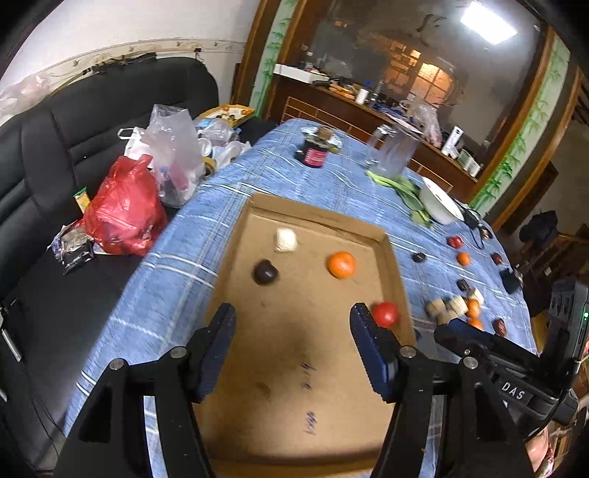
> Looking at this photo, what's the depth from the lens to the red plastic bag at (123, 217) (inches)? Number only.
17.7
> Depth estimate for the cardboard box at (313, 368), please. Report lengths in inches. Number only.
7.6
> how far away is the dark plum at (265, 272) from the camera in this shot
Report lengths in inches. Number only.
9.0
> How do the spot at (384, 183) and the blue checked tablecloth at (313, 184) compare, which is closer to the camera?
blue checked tablecloth at (313, 184)
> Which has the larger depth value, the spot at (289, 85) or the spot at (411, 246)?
spot at (289, 85)
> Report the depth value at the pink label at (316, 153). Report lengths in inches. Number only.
16.9
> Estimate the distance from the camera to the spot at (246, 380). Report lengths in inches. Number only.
6.7
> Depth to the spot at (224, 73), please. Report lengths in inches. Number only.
44.6
